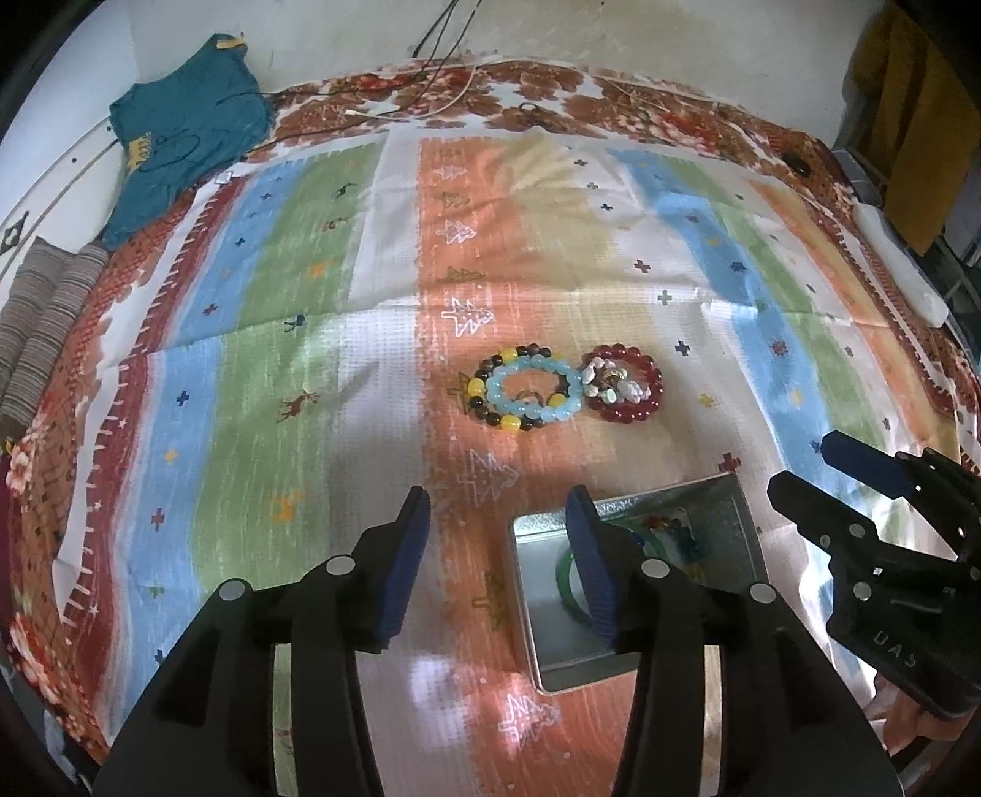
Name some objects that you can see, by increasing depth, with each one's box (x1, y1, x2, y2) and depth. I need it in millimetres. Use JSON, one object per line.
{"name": "silver metal tray", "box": [508, 473, 766, 694], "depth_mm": 213}
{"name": "green bangle", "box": [555, 520, 669, 627], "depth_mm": 216}
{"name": "dark bead bracelet", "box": [467, 343, 582, 431], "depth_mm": 266}
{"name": "dark red bead bracelet", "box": [582, 343, 663, 424], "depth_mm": 293}

